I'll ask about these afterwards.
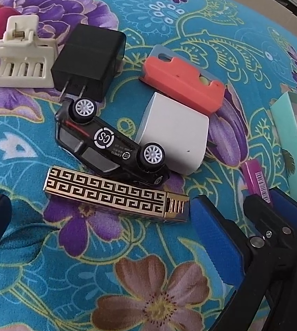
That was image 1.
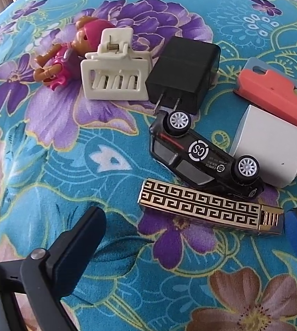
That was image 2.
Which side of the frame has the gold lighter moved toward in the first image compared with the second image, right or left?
Left
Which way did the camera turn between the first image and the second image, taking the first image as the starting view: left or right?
Left
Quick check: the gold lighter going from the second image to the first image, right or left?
Left
